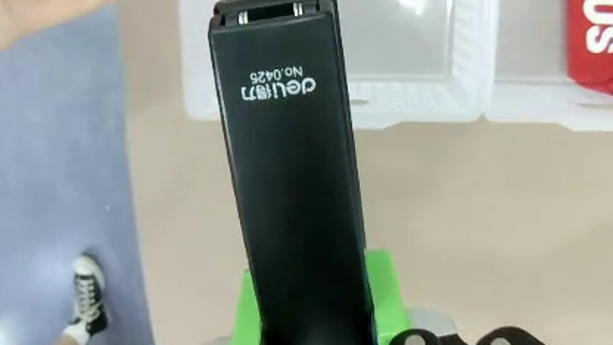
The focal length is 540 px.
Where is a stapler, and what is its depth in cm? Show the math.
Pixel: (293, 207)
Edges: (239, 217), (360, 202)
Apparent size = √((360 − 239)² + (217 − 202)²) = 122 px
Actual size ≈ 2.7 cm
Distance = focal length × actual size ÷ apparent size = 540 × 2.7 ÷ 122 = 12.0 cm
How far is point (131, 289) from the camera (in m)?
1.58
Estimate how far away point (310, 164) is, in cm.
11.5
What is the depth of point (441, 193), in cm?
46.6
